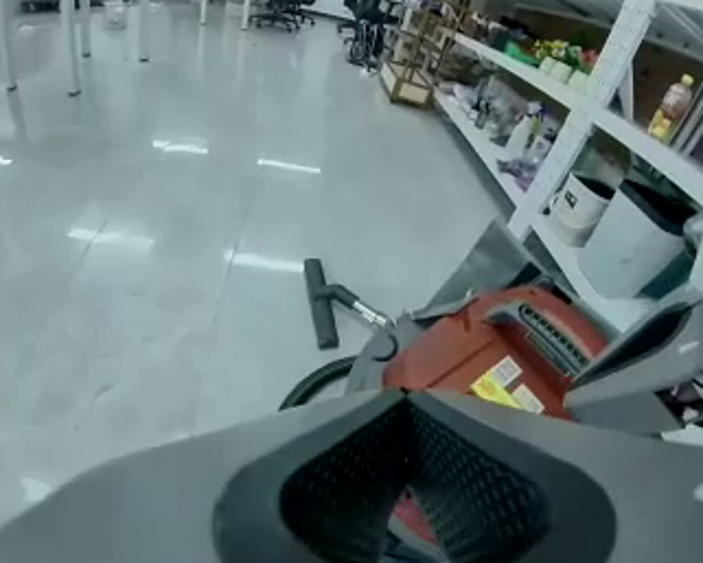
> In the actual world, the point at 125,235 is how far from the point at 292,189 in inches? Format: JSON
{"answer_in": 22.0}
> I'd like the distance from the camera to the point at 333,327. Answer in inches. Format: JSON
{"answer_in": 30.3}
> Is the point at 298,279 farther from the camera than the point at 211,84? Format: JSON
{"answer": false}
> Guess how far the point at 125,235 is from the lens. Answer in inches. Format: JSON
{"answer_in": 33.4}
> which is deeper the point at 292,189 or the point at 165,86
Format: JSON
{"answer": "point at 165,86"}
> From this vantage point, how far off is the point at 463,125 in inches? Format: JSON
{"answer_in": 65.4}
